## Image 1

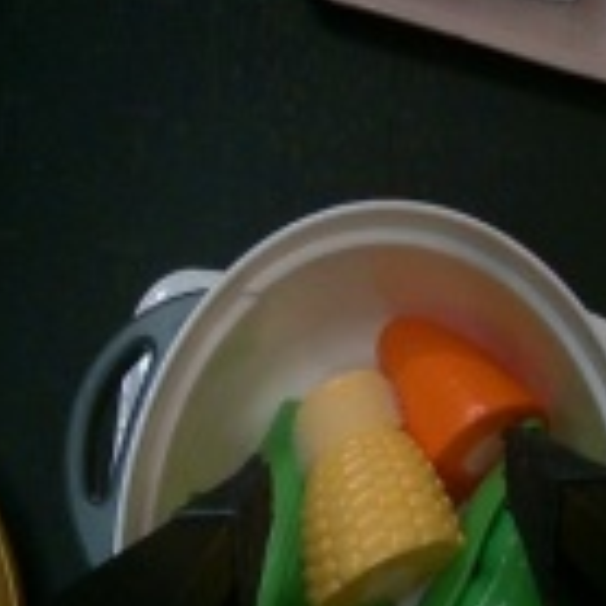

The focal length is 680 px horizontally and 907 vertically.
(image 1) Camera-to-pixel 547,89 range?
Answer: 27.1 centimetres.
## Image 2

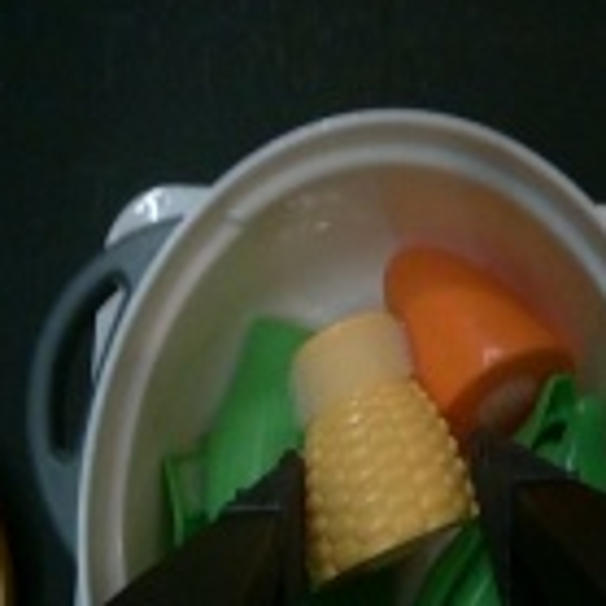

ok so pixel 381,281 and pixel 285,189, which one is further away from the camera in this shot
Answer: Pixel 381,281.
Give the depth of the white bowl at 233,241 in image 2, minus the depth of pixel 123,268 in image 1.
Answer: -10.8 centimetres.
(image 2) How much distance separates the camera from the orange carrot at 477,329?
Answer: 15.4 centimetres.
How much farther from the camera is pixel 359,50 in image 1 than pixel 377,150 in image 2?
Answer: 13.2 centimetres.
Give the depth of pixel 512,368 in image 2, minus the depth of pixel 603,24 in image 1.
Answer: -12.6 centimetres.
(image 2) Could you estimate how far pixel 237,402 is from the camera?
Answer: 15.2 centimetres.
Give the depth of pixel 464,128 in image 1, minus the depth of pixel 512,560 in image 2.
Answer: 14.9 centimetres.
